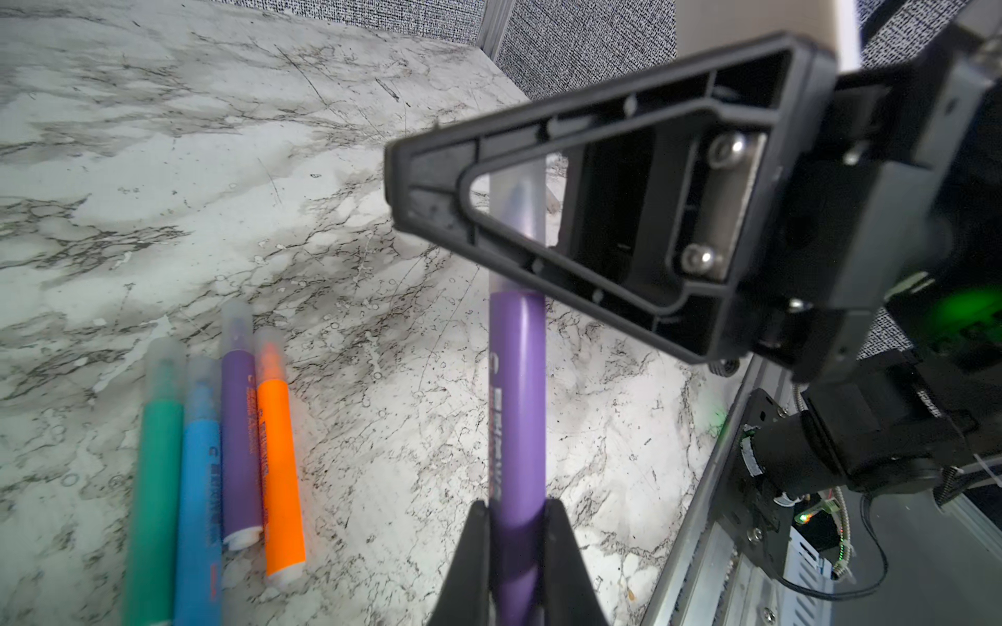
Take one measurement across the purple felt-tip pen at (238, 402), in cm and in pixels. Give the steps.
Physical size ≈ 13.3 cm
Opposite edges: (236, 301), (243, 548)
Apparent size = sqrt((243 - 236)^2 + (548 - 301)^2) = 247 px
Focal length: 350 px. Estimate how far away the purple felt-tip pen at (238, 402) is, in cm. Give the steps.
Depth = focal length * physical size / apparent size = 350 * 13.3 / 247 = 18.8 cm
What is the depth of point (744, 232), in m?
0.076
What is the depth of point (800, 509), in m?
0.346
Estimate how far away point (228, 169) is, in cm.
28.3
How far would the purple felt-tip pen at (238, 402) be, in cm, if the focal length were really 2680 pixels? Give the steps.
Depth = focal length * physical size / apparent size = 2680 * 13.3 / 247 = 144.3 cm
